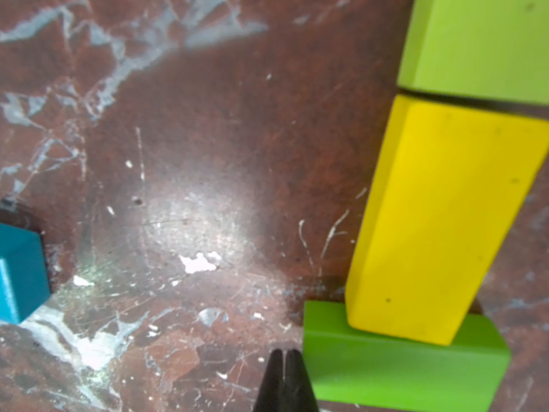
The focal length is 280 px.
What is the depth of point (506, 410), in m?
0.111
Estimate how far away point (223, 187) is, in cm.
8.7
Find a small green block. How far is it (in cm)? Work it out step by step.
Position in the image: (405, 365)
Edges: (303, 351), (506, 369)
Size in the image = sqrt((506 - 303)^2 + (369 - 351)^2) = 204 px
Actual size: about 6.0 cm
Depth = focal length * actual size / size in the image = 280 * 6.0 / 204 = 8.2 cm
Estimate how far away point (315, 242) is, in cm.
9.1
